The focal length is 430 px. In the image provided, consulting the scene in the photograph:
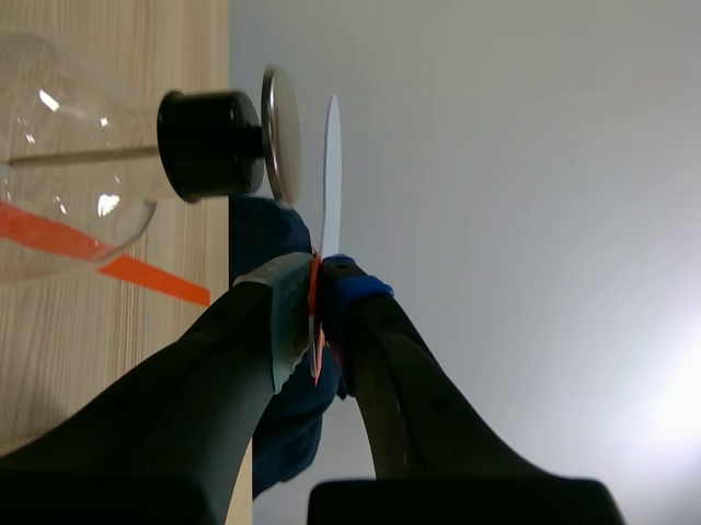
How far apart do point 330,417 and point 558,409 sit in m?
0.76

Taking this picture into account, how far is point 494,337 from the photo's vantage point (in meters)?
1.25

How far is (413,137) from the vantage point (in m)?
0.95

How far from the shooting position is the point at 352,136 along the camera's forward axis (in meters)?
0.95

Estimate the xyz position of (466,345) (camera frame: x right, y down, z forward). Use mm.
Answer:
(322, 253, 1272)

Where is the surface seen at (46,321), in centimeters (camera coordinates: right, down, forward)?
(-17.7, 3.5, 24.0)

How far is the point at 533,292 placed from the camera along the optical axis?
1166 mm

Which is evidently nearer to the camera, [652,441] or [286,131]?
[286,131]

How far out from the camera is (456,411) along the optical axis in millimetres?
66

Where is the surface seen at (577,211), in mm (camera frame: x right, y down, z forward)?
(537, -118, 1039)

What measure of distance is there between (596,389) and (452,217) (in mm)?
805

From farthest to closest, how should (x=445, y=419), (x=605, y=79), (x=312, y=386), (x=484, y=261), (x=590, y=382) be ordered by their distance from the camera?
(x=590, y=382)
(x=484, y=261)
(x=605, y=79)
(x=312, y=386)
(x=445, y=419)

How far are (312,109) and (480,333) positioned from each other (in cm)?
77.4

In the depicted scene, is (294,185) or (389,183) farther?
(389,183)

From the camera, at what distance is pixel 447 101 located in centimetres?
91.2

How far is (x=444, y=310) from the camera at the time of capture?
3.951ft

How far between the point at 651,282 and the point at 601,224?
0.25m

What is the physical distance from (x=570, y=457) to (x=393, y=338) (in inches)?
71.29

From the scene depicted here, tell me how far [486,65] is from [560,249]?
0.50m

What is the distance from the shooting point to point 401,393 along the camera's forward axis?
0.228 ft

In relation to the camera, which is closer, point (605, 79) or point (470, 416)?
point (470, 416)

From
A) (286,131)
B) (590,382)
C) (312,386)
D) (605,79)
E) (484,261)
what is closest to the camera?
(286,131)

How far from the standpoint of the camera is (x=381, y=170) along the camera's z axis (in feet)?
3.26
